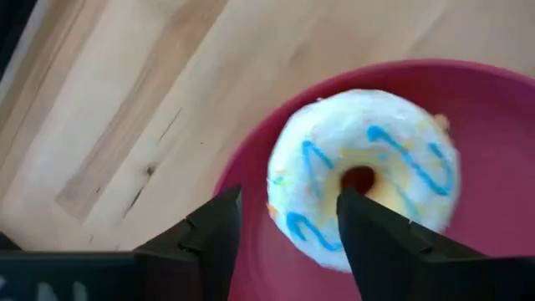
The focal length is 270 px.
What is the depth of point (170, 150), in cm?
16.2
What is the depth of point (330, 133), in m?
0.108
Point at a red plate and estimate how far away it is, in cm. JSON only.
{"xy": [481, 94], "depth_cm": 11.7}
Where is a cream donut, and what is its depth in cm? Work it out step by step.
Pixel: (363, 128)
Edges: (271, 213), (447, 135)
Apparent span = sqrt((447 - 271)^2 + (213 - 135)^2) = 193 px
Real span: about 8.0 cm
Depth = focal length * real span / apparent span = 270 * 8.0 / 193 = 11.2 cm
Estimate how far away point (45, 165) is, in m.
0.179
